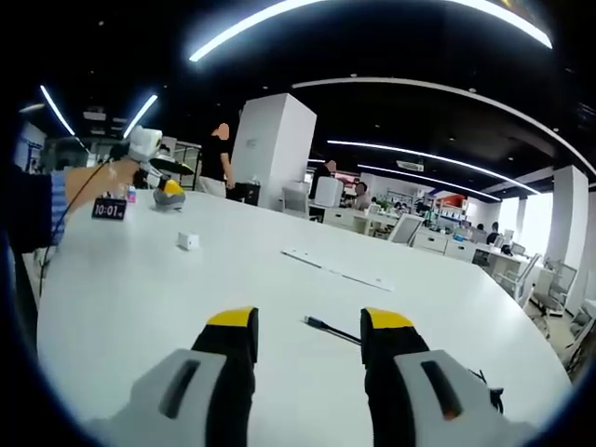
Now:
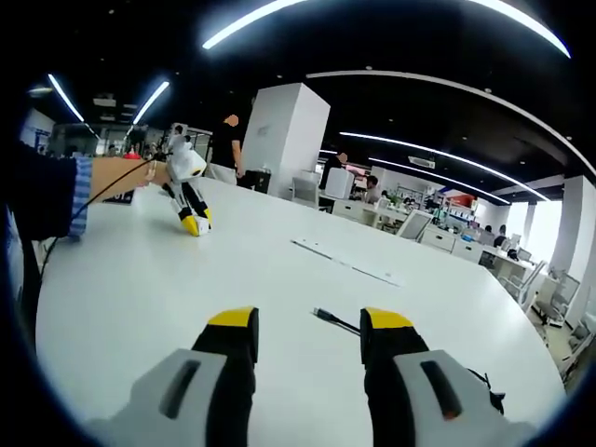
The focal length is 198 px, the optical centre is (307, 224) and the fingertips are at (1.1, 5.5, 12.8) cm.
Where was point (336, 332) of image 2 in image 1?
[328, 339]
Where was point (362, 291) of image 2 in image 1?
[352, 297]
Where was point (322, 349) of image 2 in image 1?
[314, 356]
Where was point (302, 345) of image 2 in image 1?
[294, 352]
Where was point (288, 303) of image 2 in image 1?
[279, 311]
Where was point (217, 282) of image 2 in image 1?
[208, 293]
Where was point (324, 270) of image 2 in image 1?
[314, 279]
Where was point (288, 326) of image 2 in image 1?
[279, 334]
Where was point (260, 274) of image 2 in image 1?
[250, 284]
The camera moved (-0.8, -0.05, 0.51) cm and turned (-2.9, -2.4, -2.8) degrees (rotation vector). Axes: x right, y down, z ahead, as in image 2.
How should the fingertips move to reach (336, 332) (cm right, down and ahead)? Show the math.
In image 1: (328, 339)
Lens distortion: too large to triangulate
Depth by eye: about 21.9 cm
Right of the camera: about 3.7 cm
Down from the camera: about 13.6 cm
Offset = (right, down, depth) - fingertips = (3.7, 13.6, 21.9) - (1.1, 5.5, 12.8) = (2.6, 8.1, 9.1) cm
If I closed now, would that point be between the fingertips? no
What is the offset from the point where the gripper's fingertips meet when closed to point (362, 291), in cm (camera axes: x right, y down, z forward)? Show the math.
In image 1: (352, 297)
Lens distortion: small
With the camera's turn undone = (352, 297) rotated by (2.9, 2.4, 2.8) degrees = (357, 289)
Shift in x = 357 - 362 = -5 px, too small to triangulate
Depth by eye: about 33.7 cm
Right of the camera: about 10.1 cm
Down from the camera: about 12.2 cm
Offset = (right, down, depth) - fingertips = (10.1, 12.2, 33.7) - (1.1, 5.5, 12.8) = (9.0, 6.7, 20.9) cm
If I closed now, would that point be between the fingertips? no
